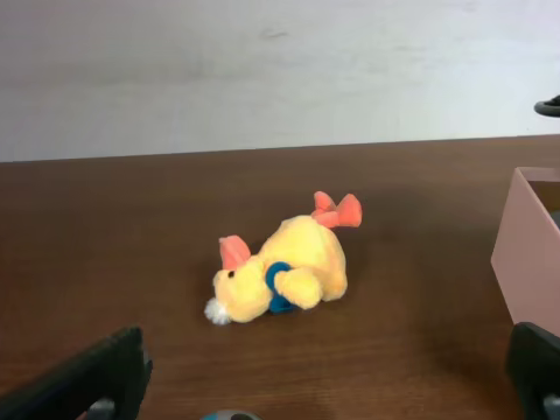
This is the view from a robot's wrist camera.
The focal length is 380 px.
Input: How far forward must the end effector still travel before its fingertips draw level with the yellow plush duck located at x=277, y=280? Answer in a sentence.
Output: Depth-wise, along the approach, the yellow plush duck located at x=277, y=280 lies in front of the fingers by 171 mm.
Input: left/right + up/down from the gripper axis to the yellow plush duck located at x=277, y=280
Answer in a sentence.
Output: The in-plane displacement from the gripper axis to the yellow plush duck located at x=277, y=280 amounts to 43 mm to the left and 107 mm down.
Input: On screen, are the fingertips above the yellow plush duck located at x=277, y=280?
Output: No.
